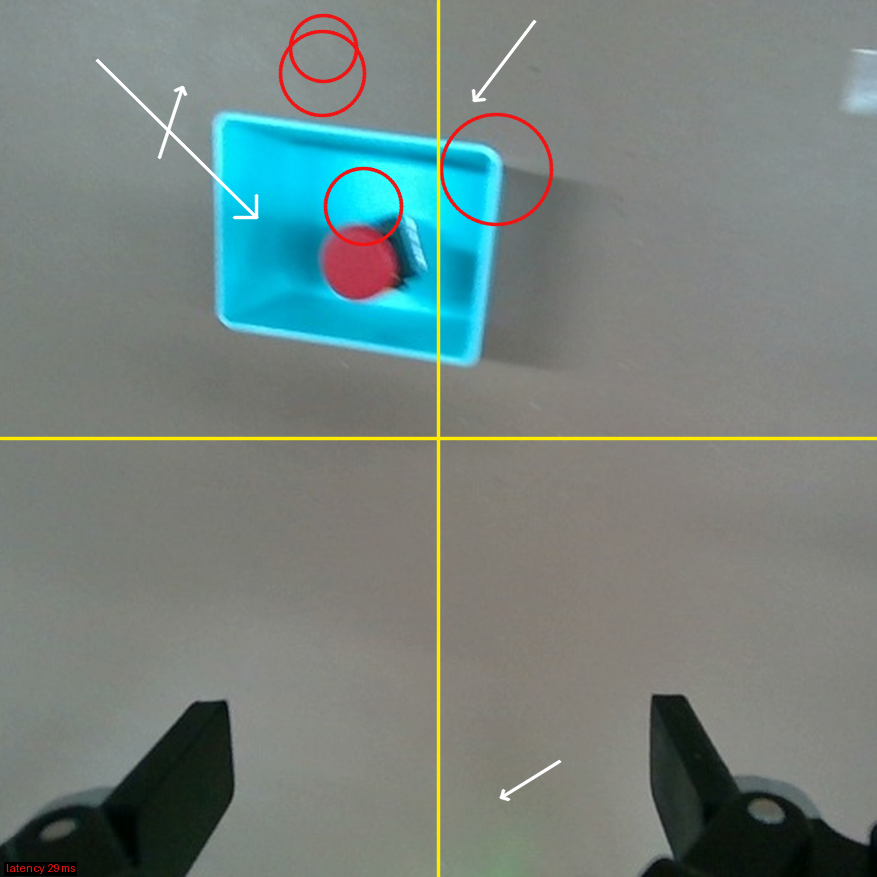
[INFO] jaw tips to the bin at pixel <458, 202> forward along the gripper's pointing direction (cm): 25.9
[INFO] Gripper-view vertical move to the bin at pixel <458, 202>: up
